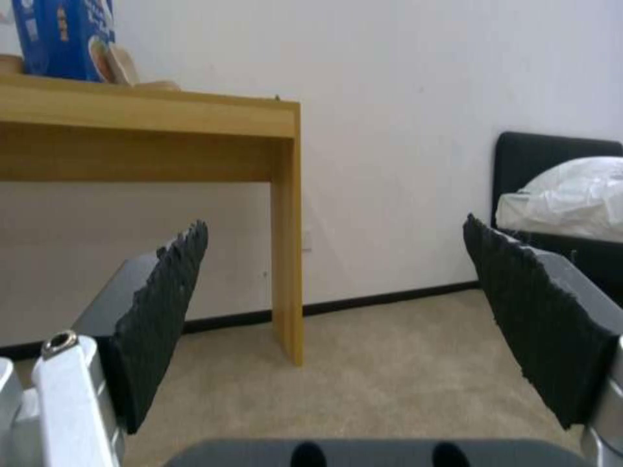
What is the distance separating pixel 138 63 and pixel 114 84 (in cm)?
38.1

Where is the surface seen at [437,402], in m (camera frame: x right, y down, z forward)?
(0.417, 0.417, 1.051)

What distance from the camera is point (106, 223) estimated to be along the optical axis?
140.3 centimetres

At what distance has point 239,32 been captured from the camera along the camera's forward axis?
4.892ft

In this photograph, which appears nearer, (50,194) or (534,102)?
(50,194)

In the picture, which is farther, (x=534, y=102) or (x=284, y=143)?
(x=534, y=102)

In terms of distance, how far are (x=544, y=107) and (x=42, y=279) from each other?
305.1 cm

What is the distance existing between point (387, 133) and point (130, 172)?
4.314ft

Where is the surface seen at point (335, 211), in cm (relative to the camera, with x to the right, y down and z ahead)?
(13.1, -9.6, 174.9)

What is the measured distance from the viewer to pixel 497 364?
1.26m

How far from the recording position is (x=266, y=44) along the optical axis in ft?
5.05

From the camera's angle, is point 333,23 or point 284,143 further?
point 333,23

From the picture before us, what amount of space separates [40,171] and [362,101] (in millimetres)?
1482

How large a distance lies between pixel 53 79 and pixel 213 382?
2.932ft

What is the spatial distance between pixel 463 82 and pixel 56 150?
7.033 ft

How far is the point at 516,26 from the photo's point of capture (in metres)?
2.08

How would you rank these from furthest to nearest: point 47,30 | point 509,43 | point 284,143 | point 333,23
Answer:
point 509,43 → point 333,23 → point 284,143 → point 47,30

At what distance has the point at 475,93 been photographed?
2.02 metres

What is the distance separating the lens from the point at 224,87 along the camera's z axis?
4.890ft

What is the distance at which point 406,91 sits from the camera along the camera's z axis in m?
1.84

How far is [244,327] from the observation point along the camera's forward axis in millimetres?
1593

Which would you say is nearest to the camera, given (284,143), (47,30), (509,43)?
(47,30)

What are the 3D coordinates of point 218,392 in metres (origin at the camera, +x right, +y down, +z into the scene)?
(-0.324, 0.410, 1.100)
